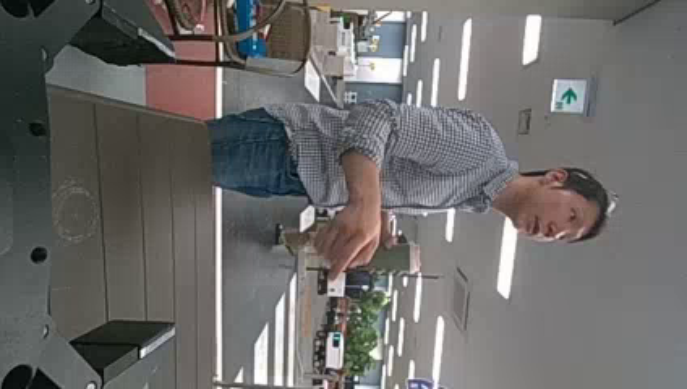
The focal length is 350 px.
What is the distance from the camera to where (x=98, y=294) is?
18.08 inches

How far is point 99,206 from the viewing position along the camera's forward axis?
452 mm

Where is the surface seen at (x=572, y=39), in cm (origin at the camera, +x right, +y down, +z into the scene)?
(177.8, -124.8, 273.0)

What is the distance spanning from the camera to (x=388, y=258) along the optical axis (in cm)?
100.9

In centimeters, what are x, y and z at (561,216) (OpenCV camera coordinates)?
(56.8, 4.7, 92.0)

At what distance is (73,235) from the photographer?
0.416 m

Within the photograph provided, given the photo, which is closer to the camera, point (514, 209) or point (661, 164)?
point (514, 209)

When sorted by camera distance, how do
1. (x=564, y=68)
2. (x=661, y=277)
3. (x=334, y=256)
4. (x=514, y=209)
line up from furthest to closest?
(x=564, y=68) → (x=661, y=277) → (x=514, y=209) → (x=334, y=256)

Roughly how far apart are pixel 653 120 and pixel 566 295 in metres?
1.380

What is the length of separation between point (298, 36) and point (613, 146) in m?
2.123

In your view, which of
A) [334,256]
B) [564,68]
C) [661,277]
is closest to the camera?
[334,256]

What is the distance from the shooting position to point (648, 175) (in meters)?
2.005

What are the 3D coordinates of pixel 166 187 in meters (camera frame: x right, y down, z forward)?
(-0.306, -0.020, 0.598)

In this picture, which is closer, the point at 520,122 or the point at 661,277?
the point at 661,277

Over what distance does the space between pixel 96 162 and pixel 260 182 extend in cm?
57.6

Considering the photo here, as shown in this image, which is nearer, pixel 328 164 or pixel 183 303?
pixel 183 303

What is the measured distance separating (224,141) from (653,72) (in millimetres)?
2404

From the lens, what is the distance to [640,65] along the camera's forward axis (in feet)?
6.837

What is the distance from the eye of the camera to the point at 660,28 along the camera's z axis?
6.493ft

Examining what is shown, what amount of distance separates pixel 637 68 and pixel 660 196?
80.0 cm

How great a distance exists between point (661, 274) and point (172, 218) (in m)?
2.419

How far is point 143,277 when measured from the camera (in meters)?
0.549

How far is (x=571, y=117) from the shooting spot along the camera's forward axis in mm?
2717
